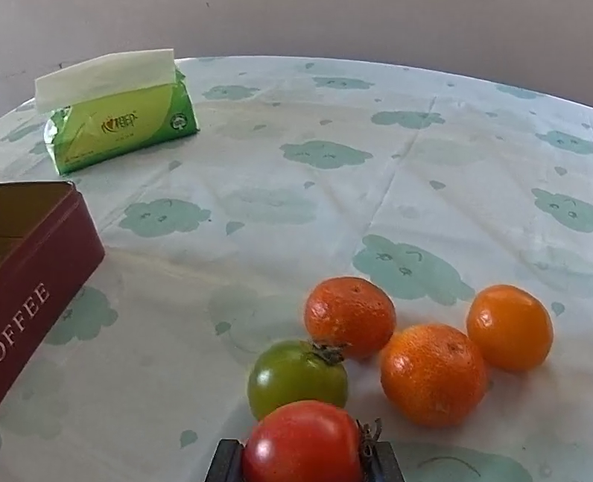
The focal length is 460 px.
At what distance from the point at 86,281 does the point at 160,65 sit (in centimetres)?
21.9

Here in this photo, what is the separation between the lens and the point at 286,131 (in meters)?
0.395

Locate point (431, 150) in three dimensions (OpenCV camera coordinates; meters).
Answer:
(0.106, -0.075, 0.350)

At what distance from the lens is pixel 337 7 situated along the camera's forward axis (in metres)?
0.739

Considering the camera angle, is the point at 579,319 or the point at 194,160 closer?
the point at 579,319

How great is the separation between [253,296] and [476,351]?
11.6cm

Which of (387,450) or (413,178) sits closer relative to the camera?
(387,450)

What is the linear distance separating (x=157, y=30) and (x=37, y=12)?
44.9 cm

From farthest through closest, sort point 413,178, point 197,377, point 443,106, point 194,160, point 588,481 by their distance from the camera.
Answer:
point 443,106, point 194,160, point 413,178, point 197,377, point 588,481

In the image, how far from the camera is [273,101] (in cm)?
46.2

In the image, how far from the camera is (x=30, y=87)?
1.184 m

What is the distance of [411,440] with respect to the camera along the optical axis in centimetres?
16.0

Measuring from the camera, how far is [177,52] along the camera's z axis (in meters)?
0.923

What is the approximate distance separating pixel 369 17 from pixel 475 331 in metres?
0.696

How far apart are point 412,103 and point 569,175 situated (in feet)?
0.567

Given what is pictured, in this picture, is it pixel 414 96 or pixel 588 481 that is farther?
pixel 414 96

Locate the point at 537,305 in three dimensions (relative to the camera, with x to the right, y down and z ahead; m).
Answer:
(0.102, 0.023, 0.174)

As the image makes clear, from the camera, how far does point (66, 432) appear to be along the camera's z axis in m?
0.173

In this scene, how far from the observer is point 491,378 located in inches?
7.07

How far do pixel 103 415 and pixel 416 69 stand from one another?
51.2 cm

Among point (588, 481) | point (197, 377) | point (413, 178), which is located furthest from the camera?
point (413, 178)

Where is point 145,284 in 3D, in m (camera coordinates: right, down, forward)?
(-0.085, 0.023, 0.247)

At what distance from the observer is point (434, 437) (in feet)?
0.526
